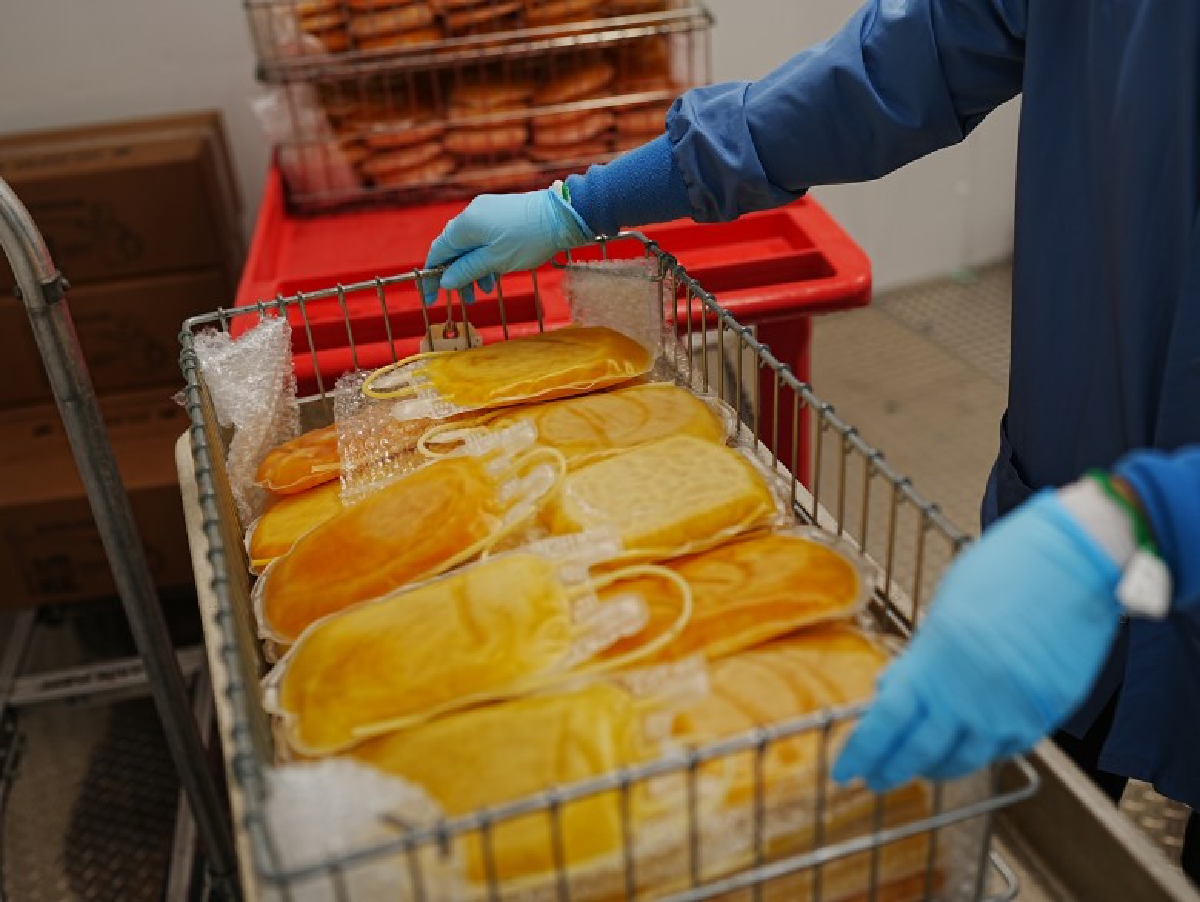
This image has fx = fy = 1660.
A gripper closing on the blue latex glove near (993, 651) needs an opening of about 0.085 m.
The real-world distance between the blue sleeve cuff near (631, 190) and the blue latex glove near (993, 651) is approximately 0.567 m.
